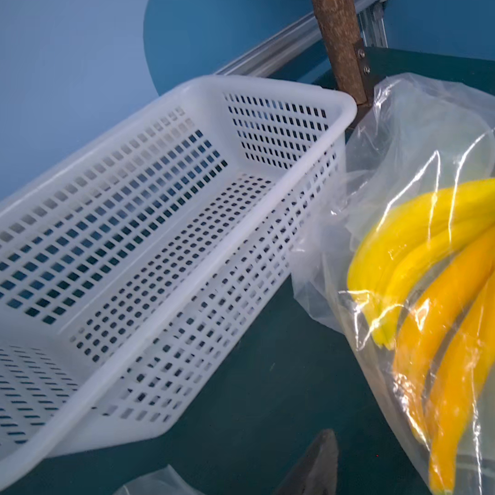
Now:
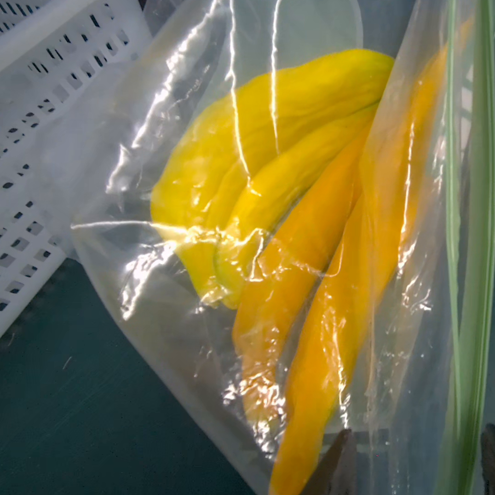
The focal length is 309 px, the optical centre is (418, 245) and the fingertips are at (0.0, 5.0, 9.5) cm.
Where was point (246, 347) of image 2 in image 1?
[405, 376]
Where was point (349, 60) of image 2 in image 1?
[490, 186]
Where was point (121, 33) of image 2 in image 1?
[335, 165]
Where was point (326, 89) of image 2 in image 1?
[470, 204]
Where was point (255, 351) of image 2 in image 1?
[412, 377]
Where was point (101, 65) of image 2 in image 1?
[324, 185]
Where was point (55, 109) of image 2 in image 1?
[300, 213]
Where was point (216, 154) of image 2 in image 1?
[389, 244]
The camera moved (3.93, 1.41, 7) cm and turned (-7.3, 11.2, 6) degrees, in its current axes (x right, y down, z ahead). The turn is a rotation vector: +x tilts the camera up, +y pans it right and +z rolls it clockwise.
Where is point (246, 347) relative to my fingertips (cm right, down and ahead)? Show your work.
Match in image 1: (405, 376)
Lens distortion: small
Without the rotation = (405, 376) rotated by (7.3, -11.2, -6) degrees = (357, 338)
Disparity in x = 357 - 246 = 111 px
Pixels from centre = 357 - 418 = -61 px
Depth = (focal length * move right - pixels from centre * move ahead) / disparity = (309 * 3.93 - (-61) * 7) / 111 = (1214.37 - (-427)) / 111 = 1641.37 / 111 = 14.8 cm
Right of the camera: about -8.3 cm
Down from the camera: about 4.5 cm
Offset = (right, down, depth) - fingertips = (-8.3, 4.5, 14.8) - (0.0, 5.0, 9.5) = (-8.3, -0.5, 5.3) cm
Between the fingers? no
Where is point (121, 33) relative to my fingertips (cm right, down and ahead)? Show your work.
Match in image 1: (335, 165)
Lens distortion: small
Without the rotation = (335, 165) rotated by (7.3, -11.2, -6) degrees = (249, 127)
Disparity in x = 249 - 121 = 128 px
Pixels from centre = 249 - 418 = -169 px
Depth = (focal length * move right - pixels from centre * move ahead) / disparity = (309 * 3.93 - (-169) * 7) / 128 = (1214.37 - (-1183)) / 128 = 2397.37 / 128 = 18.7 cm
Right of the camera: about -18.0 cm
Down from the camera: about -12.1 cm
Offset = (right, down, depth) - fingertips = (-18.0, -12.1, 18.7) - (0.0, 5.0, 9.5) = (-18.0, -17.1, 9.2) cm
Between the fingers? no
